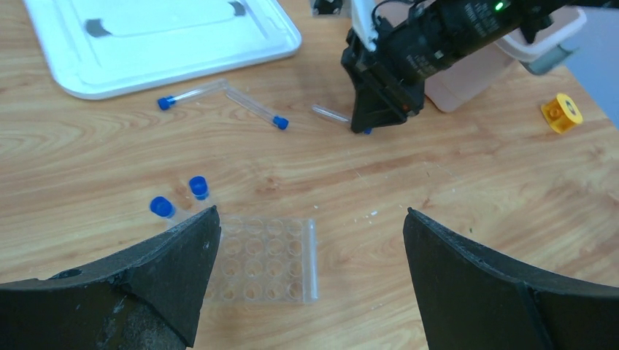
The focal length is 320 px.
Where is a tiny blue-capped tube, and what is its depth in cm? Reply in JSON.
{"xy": [213, 87], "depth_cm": 38.3}
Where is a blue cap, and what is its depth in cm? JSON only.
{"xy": [198, 186], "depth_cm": 24.0}
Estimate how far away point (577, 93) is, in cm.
62.0
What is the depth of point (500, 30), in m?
0.250
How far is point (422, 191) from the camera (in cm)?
40.2
